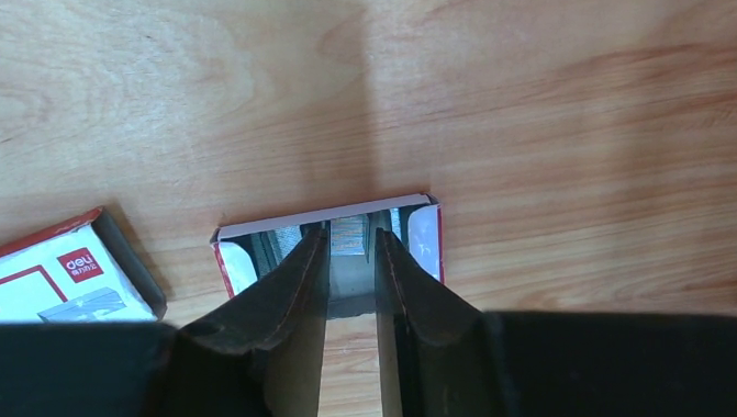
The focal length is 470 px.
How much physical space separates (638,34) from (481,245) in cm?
8.1

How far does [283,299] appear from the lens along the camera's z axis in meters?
0.090

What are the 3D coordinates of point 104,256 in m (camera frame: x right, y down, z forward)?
(-0.078, 0.014, 0.137)

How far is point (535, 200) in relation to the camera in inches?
6.31

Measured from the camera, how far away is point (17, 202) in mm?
138

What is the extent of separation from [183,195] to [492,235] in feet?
0.337

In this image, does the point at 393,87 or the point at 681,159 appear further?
the point at 681,159

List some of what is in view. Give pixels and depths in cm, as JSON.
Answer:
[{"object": "red-and-white box sleeve", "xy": [12, 277], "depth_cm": 13.7}, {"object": "small open red-and-white cardboard tray", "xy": [426, 239], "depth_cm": 15.0}]

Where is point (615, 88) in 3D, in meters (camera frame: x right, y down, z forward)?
(0.076, -0.037, 0.145)

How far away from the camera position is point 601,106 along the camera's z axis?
0.147m

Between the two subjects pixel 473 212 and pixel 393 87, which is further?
pixel 473 212

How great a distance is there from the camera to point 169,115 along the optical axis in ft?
0.433

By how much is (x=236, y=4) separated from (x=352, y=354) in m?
0.129

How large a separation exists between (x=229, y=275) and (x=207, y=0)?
0.080 meters

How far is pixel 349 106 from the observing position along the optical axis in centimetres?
13.7

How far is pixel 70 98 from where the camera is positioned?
12.6 centimetres

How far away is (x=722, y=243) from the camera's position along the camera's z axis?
179 mm

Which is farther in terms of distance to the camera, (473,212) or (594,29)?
(473,212)
